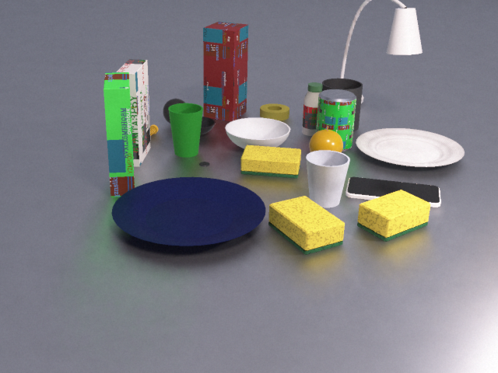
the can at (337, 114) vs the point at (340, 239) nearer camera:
point at (340, 239)
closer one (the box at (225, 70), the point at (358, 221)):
point at (358, 221)
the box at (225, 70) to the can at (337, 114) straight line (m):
0.3
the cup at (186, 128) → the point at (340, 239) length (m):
0.4
